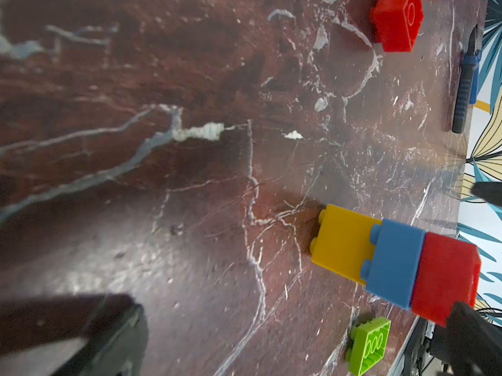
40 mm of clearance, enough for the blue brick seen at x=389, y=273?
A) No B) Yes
B

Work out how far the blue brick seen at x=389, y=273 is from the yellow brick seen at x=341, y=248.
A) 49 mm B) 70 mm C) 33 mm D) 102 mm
C

